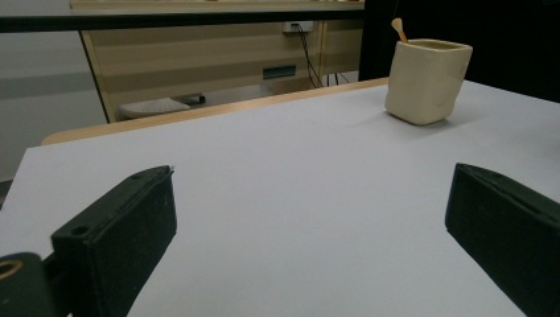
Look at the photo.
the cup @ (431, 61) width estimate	10.2 centimeters.
